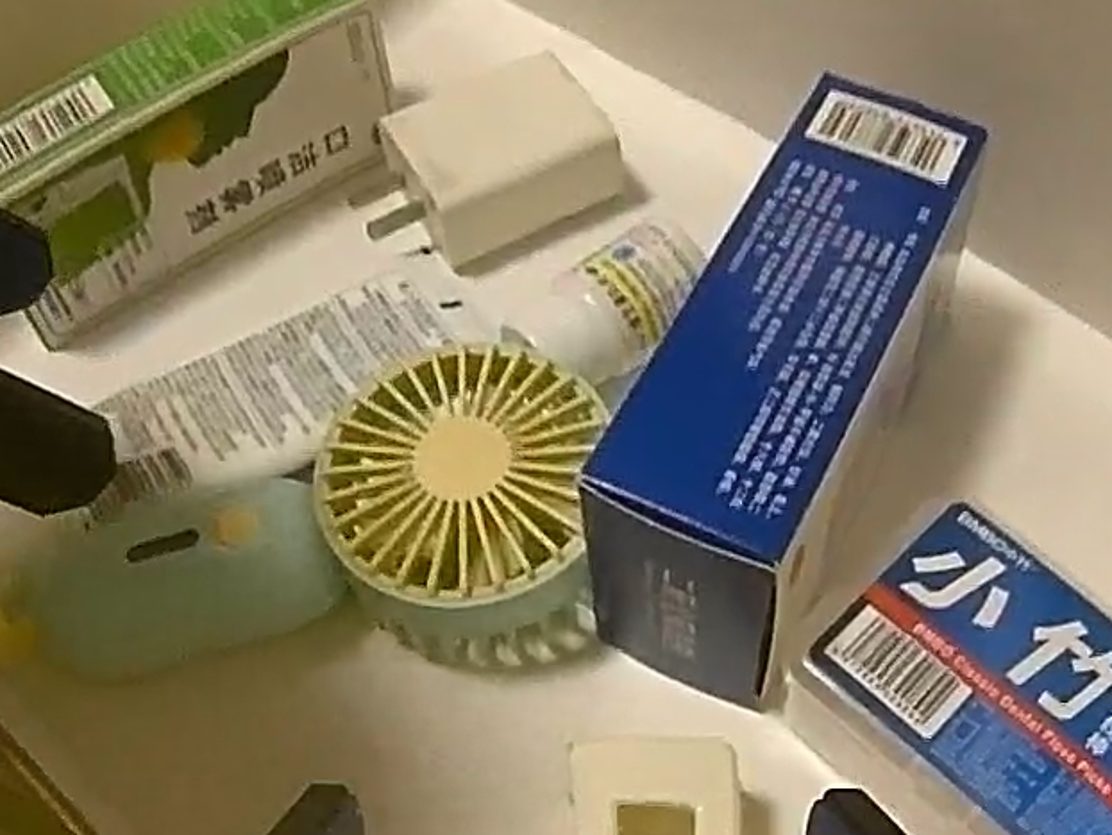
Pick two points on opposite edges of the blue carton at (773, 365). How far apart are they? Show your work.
Real size ≈ 13.4 cm
Edge pixels: (640, 664), (894, 94)
Size in the image = sqrt((894 - 640)^2 + (664 - 94)^2) = 624 px
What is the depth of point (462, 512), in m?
0.267
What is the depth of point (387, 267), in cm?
34.5
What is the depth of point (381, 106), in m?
0.350
